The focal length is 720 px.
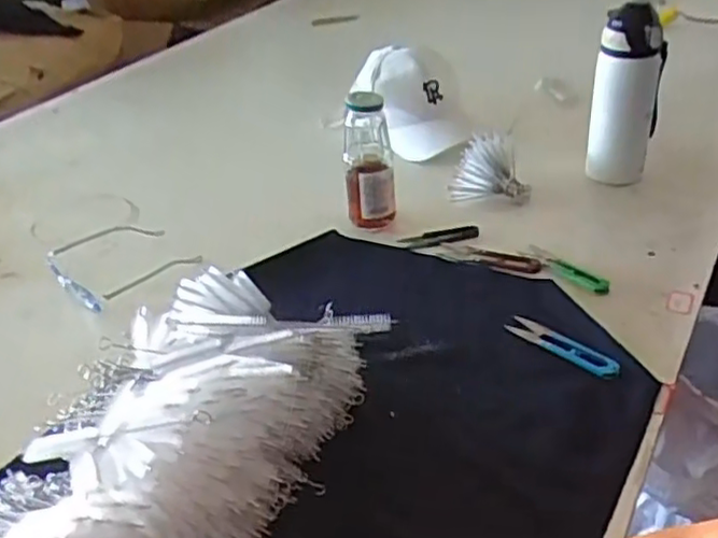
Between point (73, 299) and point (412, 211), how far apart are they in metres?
0.42

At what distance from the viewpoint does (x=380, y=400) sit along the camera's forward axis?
2.104ft

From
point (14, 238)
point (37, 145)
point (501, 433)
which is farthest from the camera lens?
point (37, 145)

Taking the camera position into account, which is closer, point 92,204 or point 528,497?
point 528,497

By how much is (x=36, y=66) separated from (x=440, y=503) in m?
1.83

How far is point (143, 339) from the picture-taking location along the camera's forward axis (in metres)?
0.54

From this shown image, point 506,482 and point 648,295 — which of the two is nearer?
point 506,482

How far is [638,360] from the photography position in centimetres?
65.3

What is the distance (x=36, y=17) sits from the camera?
8.044 feet

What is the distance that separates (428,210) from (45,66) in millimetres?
1480

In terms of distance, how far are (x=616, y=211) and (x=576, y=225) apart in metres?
0.07

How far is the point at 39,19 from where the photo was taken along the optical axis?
244.8cm

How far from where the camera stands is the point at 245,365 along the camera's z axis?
467 millimetres

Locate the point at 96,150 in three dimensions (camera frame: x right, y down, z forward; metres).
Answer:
(-0.432, -0.196, 1.194)

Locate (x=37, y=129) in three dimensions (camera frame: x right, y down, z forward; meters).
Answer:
(-0.630, -0.273, 1.420)

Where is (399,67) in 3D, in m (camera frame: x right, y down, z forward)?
(0.067, -0.331, 1.176)

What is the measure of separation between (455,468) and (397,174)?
452 millimetres

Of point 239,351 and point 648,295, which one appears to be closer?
point 239,351

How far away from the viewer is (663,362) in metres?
0.65

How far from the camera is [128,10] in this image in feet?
8.76

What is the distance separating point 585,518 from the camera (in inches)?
20.84

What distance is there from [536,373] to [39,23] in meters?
2.36

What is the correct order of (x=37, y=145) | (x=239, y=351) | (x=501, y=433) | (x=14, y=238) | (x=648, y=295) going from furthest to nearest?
(x=37, y=145) → (x=14, y=238) → (x=648, y=295) → (x=501, y=433) → (x=239, y=351)
